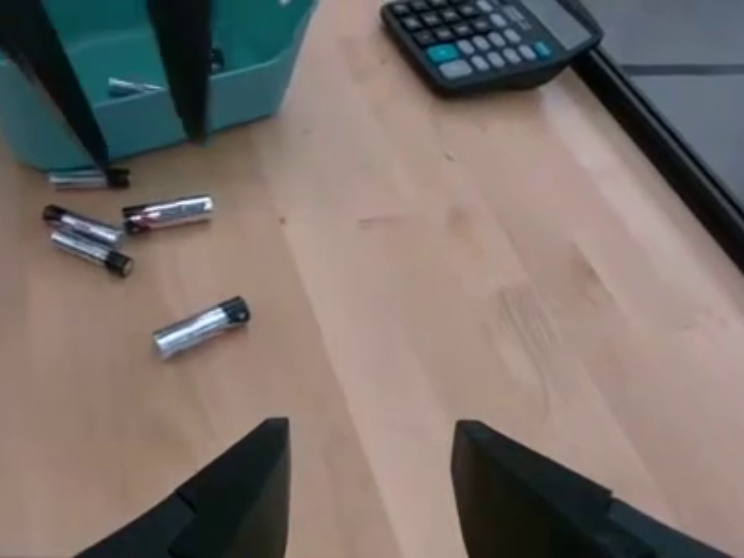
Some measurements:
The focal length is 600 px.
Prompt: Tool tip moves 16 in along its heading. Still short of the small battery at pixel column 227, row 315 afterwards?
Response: Nope.

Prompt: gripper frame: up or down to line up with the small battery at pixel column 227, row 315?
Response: Down.

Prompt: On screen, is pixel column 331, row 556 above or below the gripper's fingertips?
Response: Below.

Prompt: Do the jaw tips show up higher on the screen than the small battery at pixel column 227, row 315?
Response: Nope.

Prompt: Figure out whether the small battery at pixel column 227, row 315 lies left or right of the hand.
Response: left

